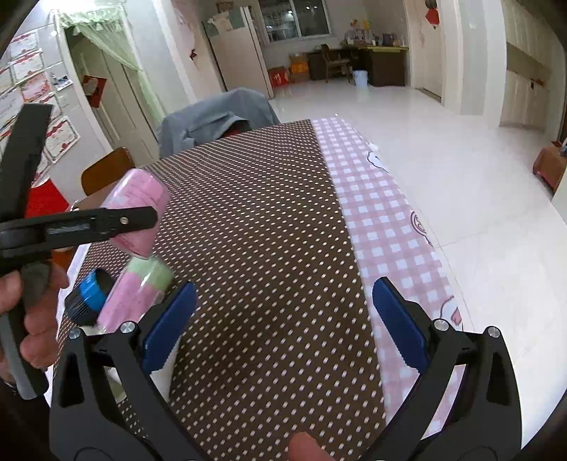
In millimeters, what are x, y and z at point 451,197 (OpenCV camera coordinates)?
(1141, -153, 1170)

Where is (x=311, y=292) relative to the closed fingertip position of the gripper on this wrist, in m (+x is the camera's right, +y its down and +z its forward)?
(0.029, 0.043, 0.099)

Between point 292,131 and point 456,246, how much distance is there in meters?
1.102

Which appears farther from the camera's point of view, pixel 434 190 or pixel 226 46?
pixel 226 46

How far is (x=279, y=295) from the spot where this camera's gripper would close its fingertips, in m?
0.116

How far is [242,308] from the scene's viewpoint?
232 millimetres

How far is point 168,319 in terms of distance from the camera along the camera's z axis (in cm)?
7.6

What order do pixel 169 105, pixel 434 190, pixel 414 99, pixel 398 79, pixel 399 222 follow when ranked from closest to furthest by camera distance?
pixel 399 222 → pixel 434 190 → pixel 169 105 → pixel 414 99 → pixel 398 79

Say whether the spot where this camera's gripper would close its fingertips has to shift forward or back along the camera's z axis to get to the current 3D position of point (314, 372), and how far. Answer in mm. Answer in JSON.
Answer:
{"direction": "forward", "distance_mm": 39}

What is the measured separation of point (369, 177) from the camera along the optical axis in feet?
1.100

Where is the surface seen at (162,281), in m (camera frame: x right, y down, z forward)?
(-0.155, 0.079, 0.240)

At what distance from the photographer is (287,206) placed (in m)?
0.328

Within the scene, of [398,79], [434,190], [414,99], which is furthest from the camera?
[398,79]

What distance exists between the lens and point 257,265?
268 mm

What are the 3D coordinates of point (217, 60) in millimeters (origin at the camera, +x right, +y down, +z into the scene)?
(-1092, -2618, 2761)

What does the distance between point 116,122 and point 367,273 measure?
102.37 inches

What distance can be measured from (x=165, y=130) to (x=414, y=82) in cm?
384.7

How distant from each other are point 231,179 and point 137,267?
25.2 cm

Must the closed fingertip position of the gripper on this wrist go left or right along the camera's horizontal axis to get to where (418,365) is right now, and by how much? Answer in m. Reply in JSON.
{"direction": "right", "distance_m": 0.049}

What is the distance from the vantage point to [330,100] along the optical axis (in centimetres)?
272.4

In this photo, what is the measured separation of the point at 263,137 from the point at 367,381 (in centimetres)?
53.4

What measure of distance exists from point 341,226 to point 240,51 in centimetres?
370.7

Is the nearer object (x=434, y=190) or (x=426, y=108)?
(x=434, y=190)

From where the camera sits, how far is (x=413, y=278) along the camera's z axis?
0.680ft

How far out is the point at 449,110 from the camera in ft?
6.870

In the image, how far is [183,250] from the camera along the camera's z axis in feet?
1.033
